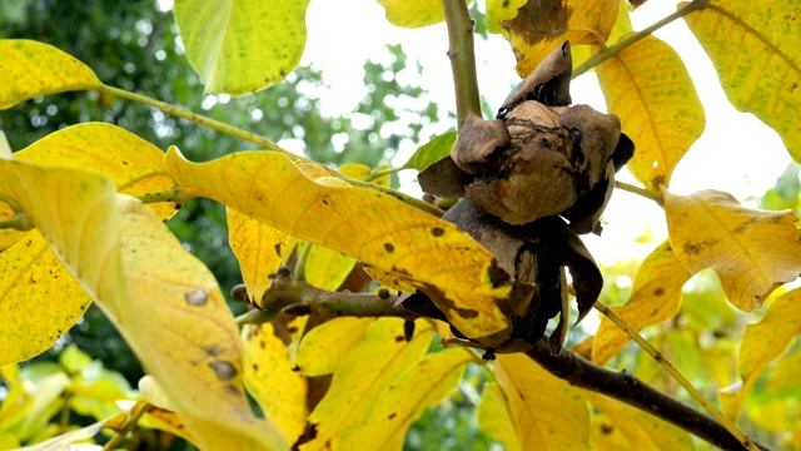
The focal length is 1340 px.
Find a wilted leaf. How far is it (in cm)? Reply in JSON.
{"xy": [359, 231], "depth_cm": 32.2}
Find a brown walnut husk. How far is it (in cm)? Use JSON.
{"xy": [536, 191], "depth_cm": 34.5}
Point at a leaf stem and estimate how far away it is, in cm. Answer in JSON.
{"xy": [200, 120], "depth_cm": 42.6}
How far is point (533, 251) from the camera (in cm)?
35.4
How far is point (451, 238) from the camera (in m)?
0.31
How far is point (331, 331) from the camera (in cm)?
51.3
